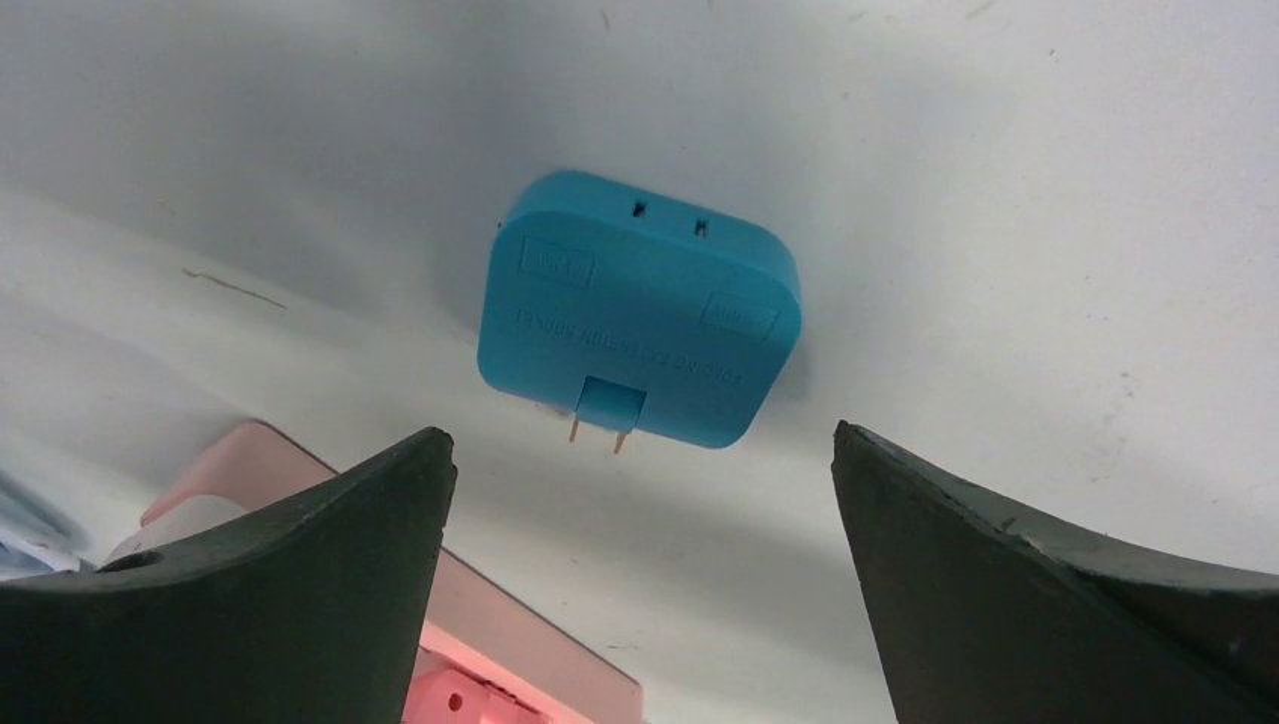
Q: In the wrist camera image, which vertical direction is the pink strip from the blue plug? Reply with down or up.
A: Down.
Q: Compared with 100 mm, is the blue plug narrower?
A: Yes.
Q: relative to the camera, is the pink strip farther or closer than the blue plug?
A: Farther.
